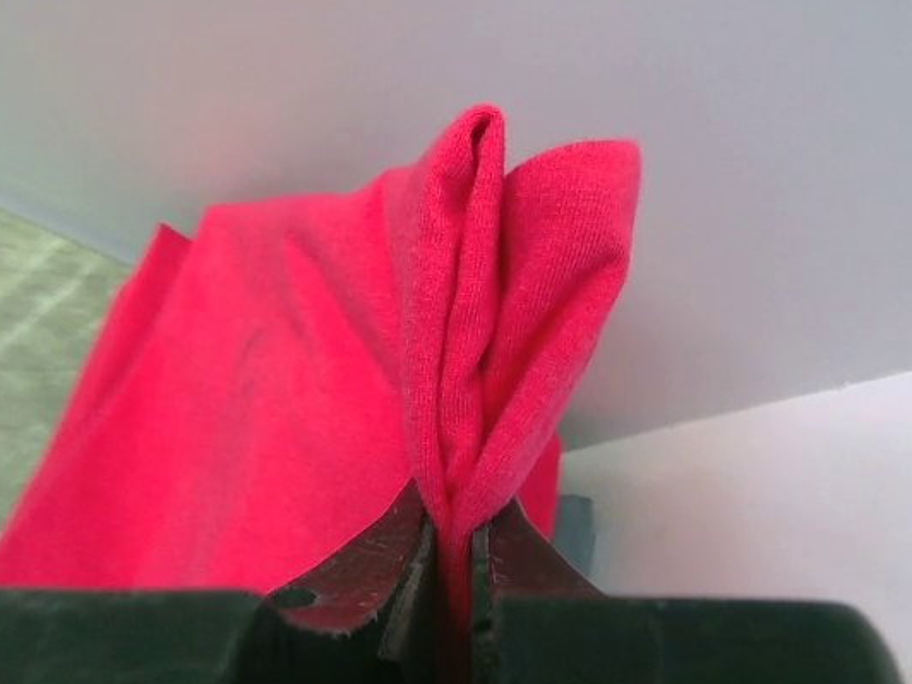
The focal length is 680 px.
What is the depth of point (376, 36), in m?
0.186
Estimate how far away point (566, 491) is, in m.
0.443
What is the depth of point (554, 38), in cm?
17.4
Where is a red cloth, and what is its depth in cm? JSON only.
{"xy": [319, 352], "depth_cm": 23.1}
